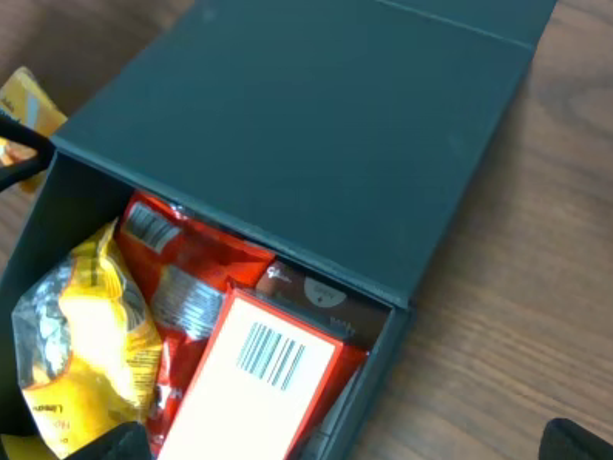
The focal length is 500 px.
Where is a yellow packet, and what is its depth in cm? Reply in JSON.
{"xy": [87, 340], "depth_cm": 25.0}
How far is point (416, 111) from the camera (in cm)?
26.8
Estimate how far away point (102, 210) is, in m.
0.302
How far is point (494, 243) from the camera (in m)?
0.286
